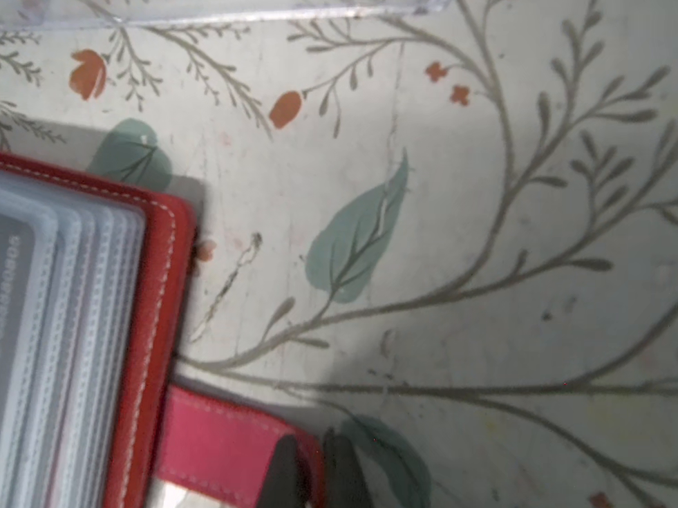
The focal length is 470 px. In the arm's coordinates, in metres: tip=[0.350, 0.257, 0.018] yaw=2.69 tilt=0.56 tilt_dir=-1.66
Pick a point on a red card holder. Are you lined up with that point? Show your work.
Red card holder: pixel (232, 434)
Spot straight below the gripper: (324, 466)
Error right in the picture ≈ -0.021 m
Error up in the picture ≈ 0.003 m
Picture right, in the arm's axes = (cos(yaw), sin(yaw)) = (cos(2.69), sin(2.69)) = (-0.900, 0.436)
Picture up, in the arm's axes = (-sin(yaw), cos(yaw)) = (-0.436, -0.900)
Move = error right × picture right + error up × picture up = -0.021 × (-0.900, 0.436) + 0.003 × (-0.436, -0.900) = (0.018, -0.012) m
Goal = tip + move = (0.350, 0.257) + (0.018, -0.012) = (0.368, 0.245) m
Distance to move = √(0.018² + (-0.012)²) = 0.022 m
Lined up (within 0.02 m)? 0.022 ≥ 0.02, so no
